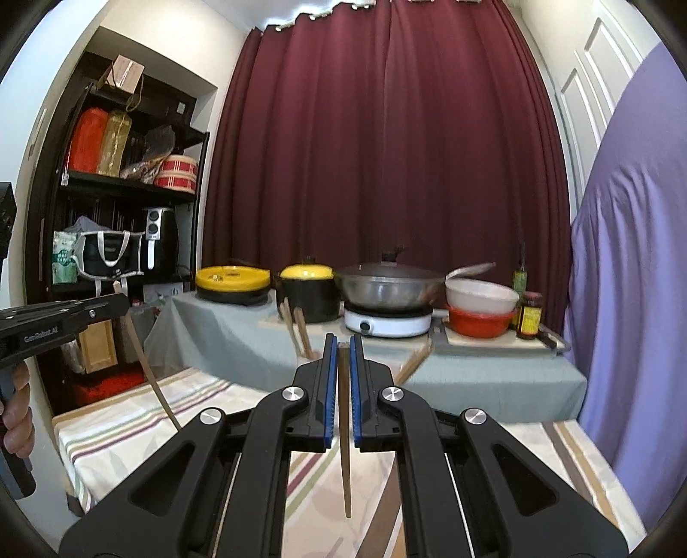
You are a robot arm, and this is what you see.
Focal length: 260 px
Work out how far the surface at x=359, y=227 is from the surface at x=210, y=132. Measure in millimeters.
1021

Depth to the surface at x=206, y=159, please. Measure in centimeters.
118.2

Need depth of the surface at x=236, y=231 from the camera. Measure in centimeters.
129.9

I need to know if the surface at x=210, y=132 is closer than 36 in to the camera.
no

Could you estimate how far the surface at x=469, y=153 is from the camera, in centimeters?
93.1

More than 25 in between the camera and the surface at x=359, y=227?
yes

